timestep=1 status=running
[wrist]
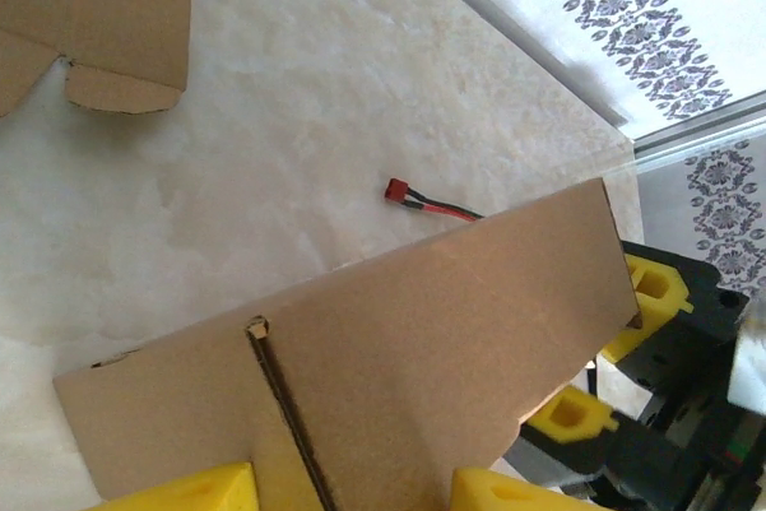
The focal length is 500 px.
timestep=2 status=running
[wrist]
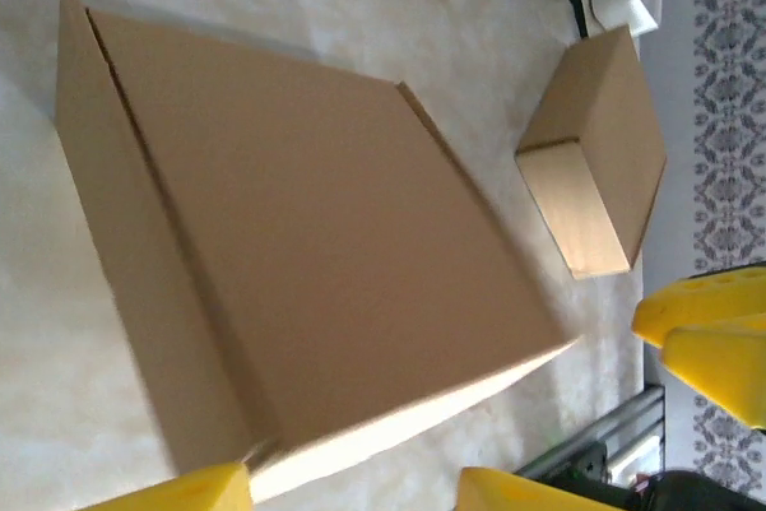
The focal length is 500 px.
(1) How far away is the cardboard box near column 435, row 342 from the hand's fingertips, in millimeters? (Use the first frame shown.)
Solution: 33
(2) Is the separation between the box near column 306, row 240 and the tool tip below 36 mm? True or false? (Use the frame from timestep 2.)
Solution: False.
